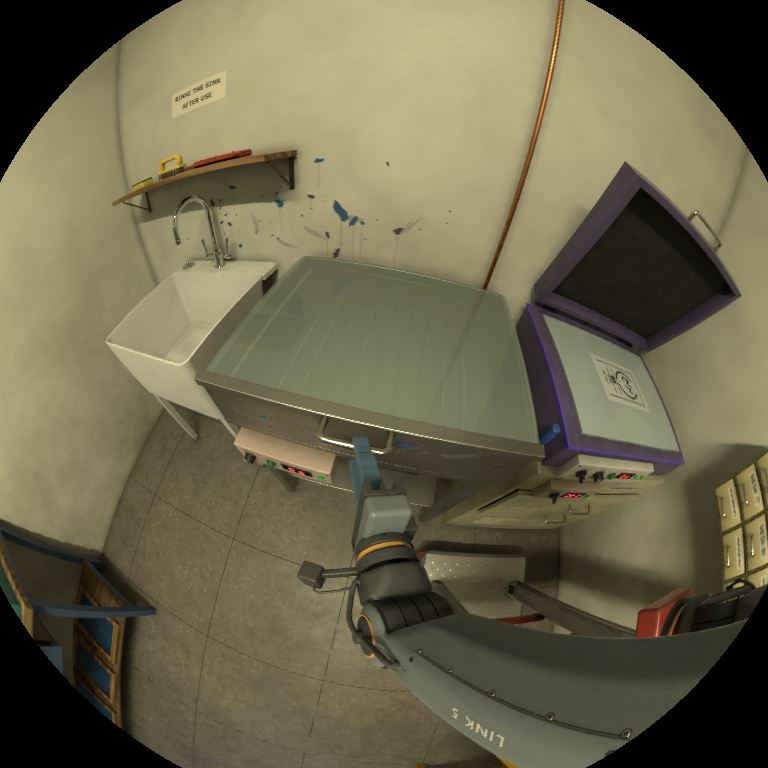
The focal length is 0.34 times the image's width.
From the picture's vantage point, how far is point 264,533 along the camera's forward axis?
1050 mm

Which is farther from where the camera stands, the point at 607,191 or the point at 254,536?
the point at 254,536

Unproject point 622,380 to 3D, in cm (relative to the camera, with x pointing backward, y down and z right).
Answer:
(-64.3, -1.2, 83.0)

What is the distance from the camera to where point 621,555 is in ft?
2.109

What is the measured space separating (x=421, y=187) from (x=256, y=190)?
0.594 metres

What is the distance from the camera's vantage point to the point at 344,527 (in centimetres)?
113.4

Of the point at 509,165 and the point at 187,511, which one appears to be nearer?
the point at 509,165

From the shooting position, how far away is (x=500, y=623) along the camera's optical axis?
0.341 feet

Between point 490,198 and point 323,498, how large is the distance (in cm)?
144.3

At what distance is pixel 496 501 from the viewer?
31.61 inches

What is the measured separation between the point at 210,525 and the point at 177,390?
30.95 inches

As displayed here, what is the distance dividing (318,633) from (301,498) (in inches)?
27.80

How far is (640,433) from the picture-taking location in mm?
510

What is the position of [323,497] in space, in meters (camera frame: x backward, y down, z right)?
(-1.215, 0.574, -0.306)

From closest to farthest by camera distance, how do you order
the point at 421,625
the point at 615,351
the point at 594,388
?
the point at 421,625, the point at 594,388, the point at 615,351

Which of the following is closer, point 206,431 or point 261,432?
point 261,432

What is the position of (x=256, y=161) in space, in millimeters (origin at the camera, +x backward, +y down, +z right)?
(-465, -602, -345)

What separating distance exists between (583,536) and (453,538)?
29.49 inches

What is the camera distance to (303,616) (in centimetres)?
82.4

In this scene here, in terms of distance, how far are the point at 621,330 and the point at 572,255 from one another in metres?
0.504

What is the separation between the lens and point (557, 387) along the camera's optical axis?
58.7 cm

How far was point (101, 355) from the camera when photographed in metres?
0.785

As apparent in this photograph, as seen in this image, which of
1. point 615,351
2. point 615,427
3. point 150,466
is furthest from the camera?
point 150,466
